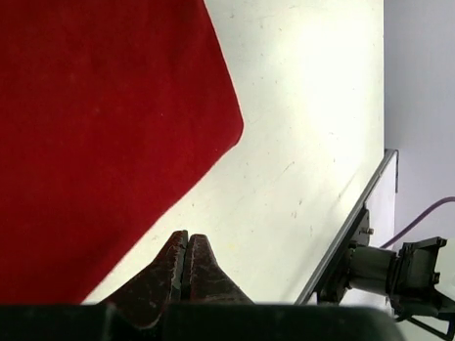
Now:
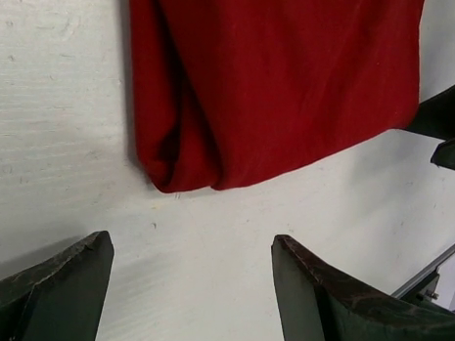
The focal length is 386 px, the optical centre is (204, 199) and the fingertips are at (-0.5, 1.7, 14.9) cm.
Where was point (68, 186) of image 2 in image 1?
out of view
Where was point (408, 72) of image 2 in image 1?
[217, 95]
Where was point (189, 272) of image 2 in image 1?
out of view
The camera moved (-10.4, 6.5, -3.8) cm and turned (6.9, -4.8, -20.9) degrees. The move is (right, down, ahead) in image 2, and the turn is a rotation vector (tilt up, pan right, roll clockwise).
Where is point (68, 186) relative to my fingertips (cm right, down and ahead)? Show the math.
Same point in image 1: out of view, so can't triangulate
Depth ≈ 14.5 cm
Right of the camera = (x − centre x) × depth ÷ focal length = (68 − 204) × 14.5 ÷ 386 = -5.1 cm
Down from the camera = (y − centre y) × depth ÷ focal length = (186 − 199) × 14.5 ÷ 386 = -0.5 cm
From the fingertips = (right, down, depth) − fingertips = (-5.1, -0.5, 14.5) − (-0.5, 1.7, 14.9) = (-4.6, -2.2, -0.4) cm
Would the fingertips close on that exact spot? maybe
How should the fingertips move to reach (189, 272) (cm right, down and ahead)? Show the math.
Same point in image 1: out of view, so can't triangulate
Depth ≈ 20.8 cm
Right of the camera = (x − centre x) × depth ÷ focal length = (189 − 204) × 20.8 ÷ 386 = -0.8 cm
Down from the camera = (y − centre y) × depth ÷ focal length = (272 − 199) × 20.8 ÷ 386 = 3.9 cm
From the fingertips = (right, down, depth) − fingertips = (-0.8, 3.9, 20.8) − (-0.5, 1.7, 14.9) = (-0.3, 2.2, 5.9) cm
Would the fingertips close on that exact spot? no
